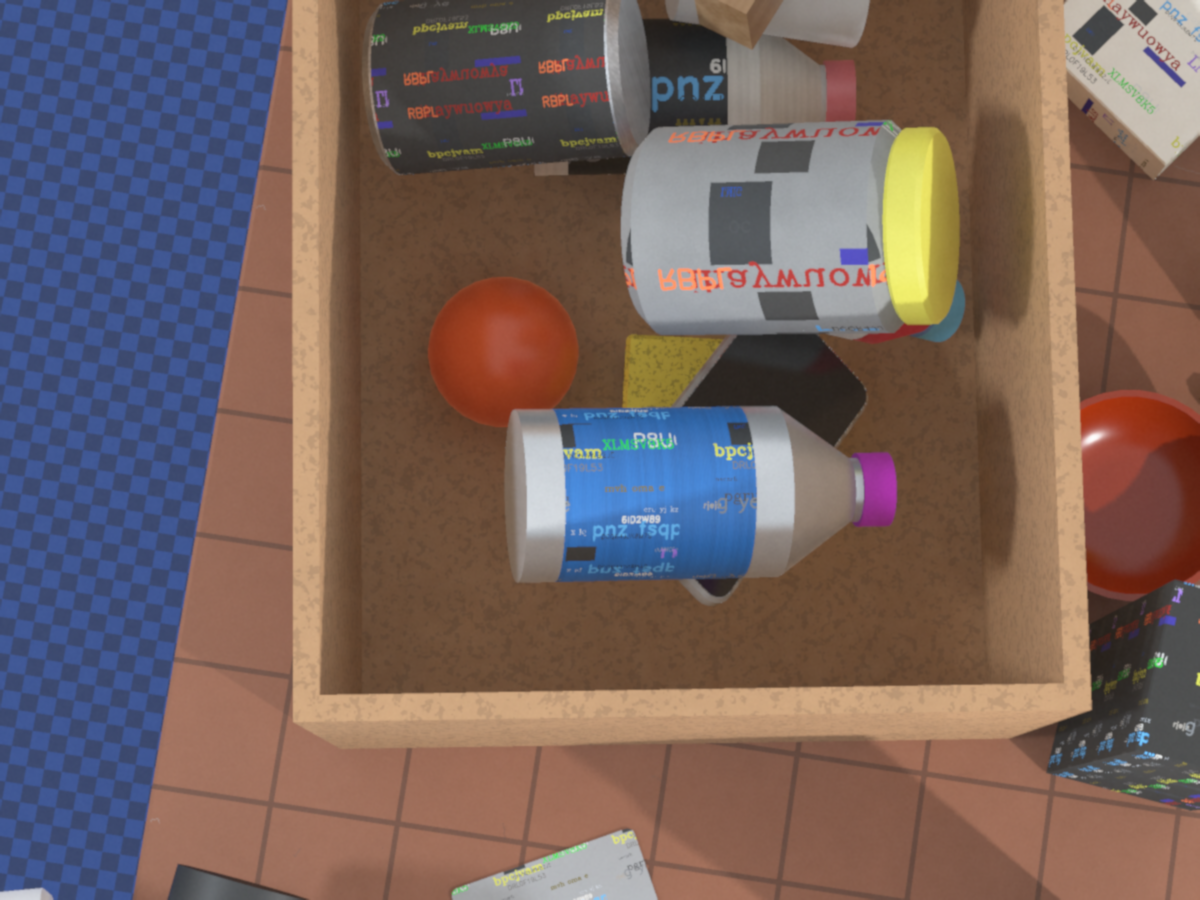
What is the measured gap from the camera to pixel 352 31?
52.62 inches

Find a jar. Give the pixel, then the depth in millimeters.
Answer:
[791, 228], 1158 millimeters

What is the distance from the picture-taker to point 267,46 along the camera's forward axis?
230.5cm

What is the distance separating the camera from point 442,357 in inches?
51.36

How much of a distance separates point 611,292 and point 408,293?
0.093 meters

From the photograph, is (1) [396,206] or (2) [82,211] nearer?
(1) [396,206]

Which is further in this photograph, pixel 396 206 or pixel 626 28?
pixel 396 206

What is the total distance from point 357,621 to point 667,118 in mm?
260

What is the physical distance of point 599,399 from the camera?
135.6 cm

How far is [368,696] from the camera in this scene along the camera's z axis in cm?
111.9

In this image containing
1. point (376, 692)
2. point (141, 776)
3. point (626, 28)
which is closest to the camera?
point (626, 28)

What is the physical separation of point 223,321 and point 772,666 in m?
1.023

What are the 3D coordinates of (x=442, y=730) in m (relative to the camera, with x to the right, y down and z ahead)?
(-0.063, 0.112, 1.194)

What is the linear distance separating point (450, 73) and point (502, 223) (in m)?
0.141

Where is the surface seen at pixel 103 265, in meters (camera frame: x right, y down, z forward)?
(-0.380, -0.141, 2.280)

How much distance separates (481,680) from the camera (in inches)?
52.63

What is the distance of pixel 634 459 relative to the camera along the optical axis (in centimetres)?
116.2

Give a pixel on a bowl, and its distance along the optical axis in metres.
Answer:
(1139, 492), 1.350 metres

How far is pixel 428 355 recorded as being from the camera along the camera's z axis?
1321mm
